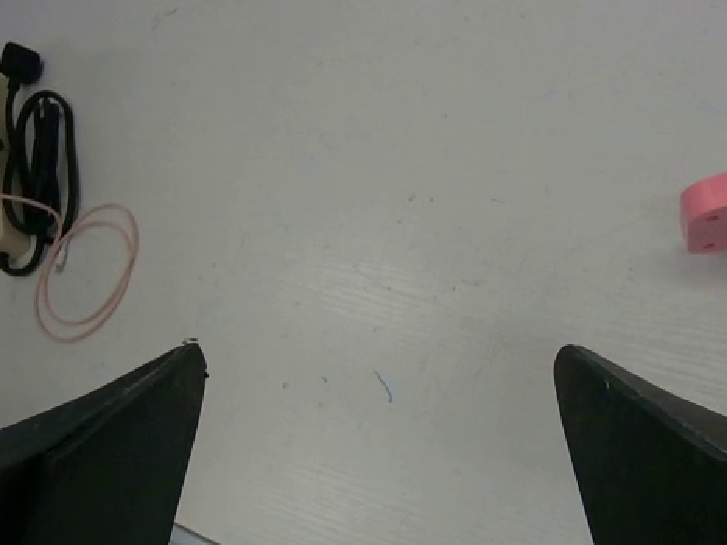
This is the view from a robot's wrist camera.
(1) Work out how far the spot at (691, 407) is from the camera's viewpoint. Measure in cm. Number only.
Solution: 10.0
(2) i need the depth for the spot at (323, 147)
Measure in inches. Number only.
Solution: 19.0
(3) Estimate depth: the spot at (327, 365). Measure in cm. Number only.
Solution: 42.2
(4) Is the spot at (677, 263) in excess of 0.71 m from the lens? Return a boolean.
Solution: False
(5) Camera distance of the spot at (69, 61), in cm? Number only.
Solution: 66.4
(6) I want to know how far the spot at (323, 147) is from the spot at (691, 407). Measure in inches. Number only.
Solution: 16.2
